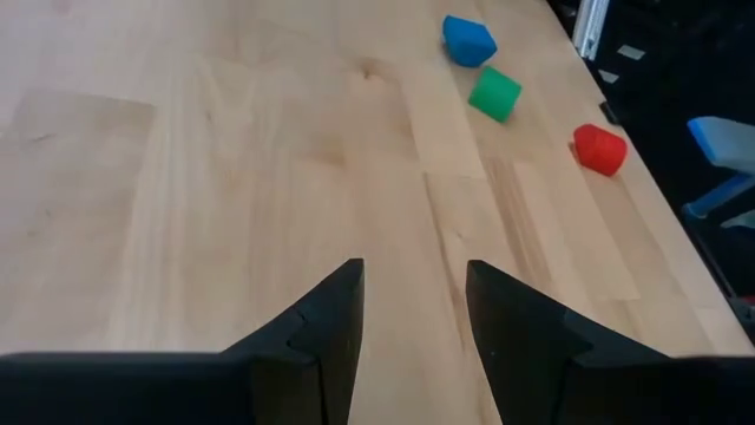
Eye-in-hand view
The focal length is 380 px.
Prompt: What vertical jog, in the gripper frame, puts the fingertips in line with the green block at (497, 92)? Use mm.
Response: Move the gripper 46 millimetres up.

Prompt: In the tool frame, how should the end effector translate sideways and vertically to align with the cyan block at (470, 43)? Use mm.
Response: The gripper should go 57 millimetres to the right and 81 millimetres up.

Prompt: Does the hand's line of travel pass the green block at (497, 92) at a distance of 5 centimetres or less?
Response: no

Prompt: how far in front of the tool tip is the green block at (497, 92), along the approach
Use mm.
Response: 191 millimetres in the pointing direction.

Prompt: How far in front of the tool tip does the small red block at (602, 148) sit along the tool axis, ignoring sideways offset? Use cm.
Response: 19.1 centimetres in the pointing direction.

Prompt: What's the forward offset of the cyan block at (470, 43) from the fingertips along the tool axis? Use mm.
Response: That'd be 218 millimetres.

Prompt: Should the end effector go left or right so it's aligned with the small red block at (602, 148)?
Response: I'd say right.

